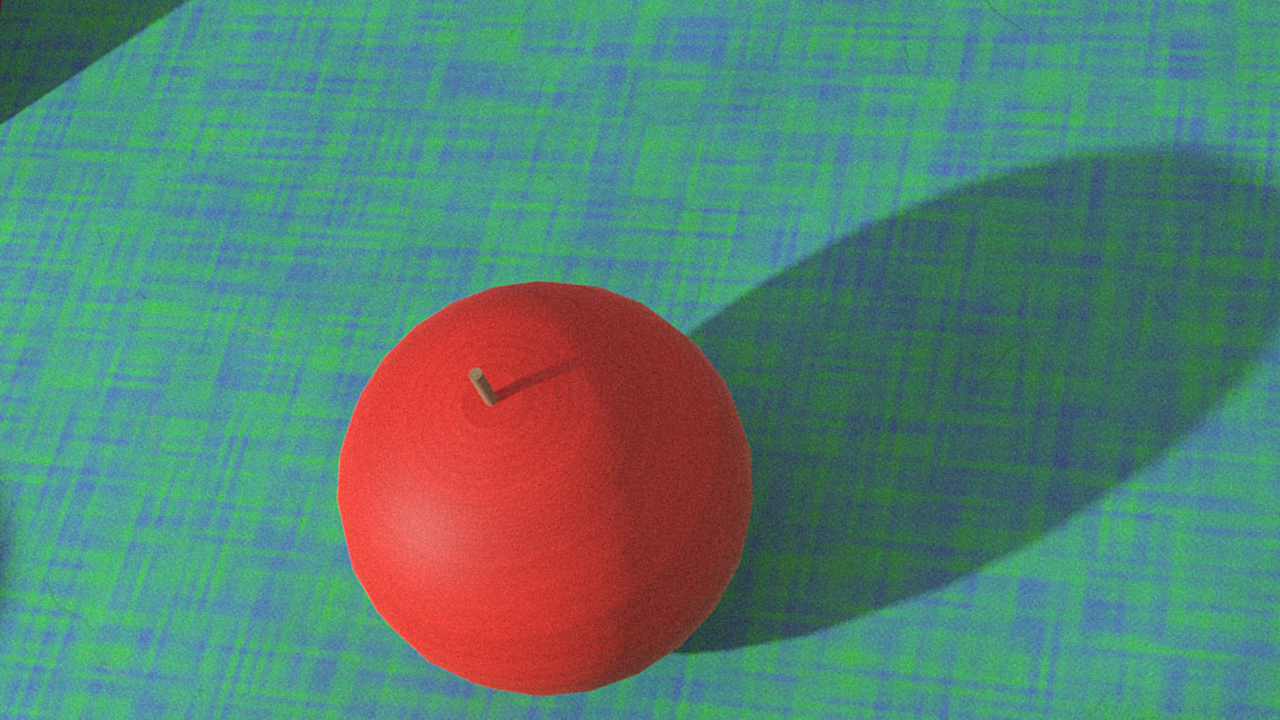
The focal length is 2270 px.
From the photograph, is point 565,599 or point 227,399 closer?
point 565,599

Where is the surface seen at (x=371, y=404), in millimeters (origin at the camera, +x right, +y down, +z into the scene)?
(-51, 8, 433)

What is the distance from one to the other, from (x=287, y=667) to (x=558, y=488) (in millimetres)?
106

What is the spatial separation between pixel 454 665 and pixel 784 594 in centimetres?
7.4

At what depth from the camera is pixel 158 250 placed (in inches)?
21.60

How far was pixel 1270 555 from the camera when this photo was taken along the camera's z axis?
17.61 inches

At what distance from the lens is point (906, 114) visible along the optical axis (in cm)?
51.7

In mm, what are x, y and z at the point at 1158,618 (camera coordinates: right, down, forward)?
(102, 51, 446)

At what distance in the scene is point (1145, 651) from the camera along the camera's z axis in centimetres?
44.4

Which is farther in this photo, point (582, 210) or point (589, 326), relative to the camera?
point (582, 210)

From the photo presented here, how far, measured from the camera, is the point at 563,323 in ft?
1.400

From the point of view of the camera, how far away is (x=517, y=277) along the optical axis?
52.0cm

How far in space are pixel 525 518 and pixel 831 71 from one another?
16.5 cm

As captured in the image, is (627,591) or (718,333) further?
(718,333)

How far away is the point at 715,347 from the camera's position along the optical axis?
49.9cm

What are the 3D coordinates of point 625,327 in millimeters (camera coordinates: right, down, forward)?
(-3, -6, 430)

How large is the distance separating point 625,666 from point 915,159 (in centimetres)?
14.5

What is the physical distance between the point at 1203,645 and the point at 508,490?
0.141 metres

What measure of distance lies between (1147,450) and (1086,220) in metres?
0.057

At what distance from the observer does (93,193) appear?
1.844ft

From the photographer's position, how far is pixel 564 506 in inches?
16.14
